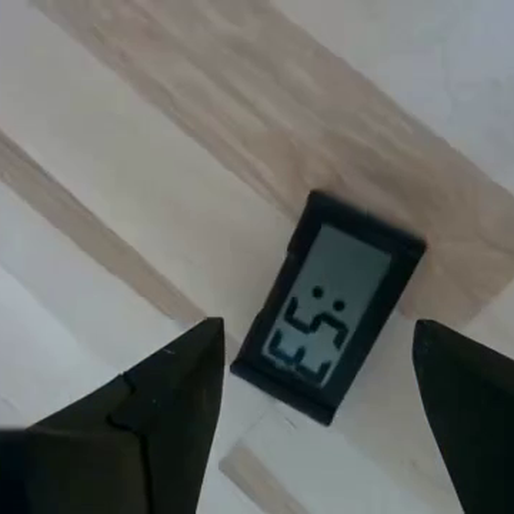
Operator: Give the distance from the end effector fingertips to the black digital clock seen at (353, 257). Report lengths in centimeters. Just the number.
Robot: 3.0
